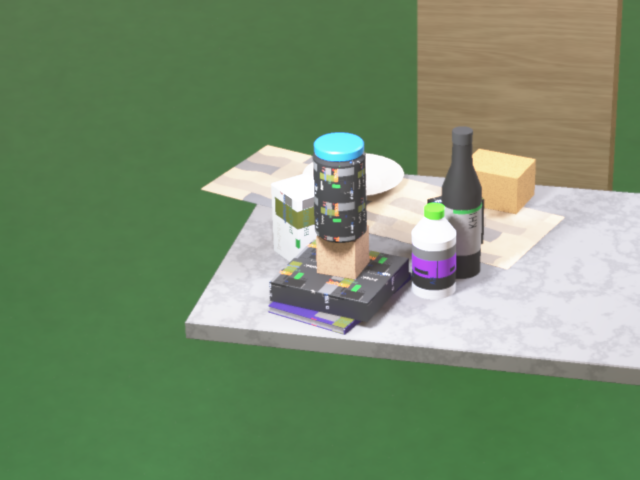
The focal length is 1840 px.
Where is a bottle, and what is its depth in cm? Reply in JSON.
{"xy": [433, 255], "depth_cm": 267.8}
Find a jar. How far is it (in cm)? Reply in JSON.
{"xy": [339, 188], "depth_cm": 260.1}
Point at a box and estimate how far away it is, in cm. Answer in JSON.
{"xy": [505, 180], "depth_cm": 293.2}
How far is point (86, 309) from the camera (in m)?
4.600
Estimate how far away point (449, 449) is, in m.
4.010
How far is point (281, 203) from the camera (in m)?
2.796
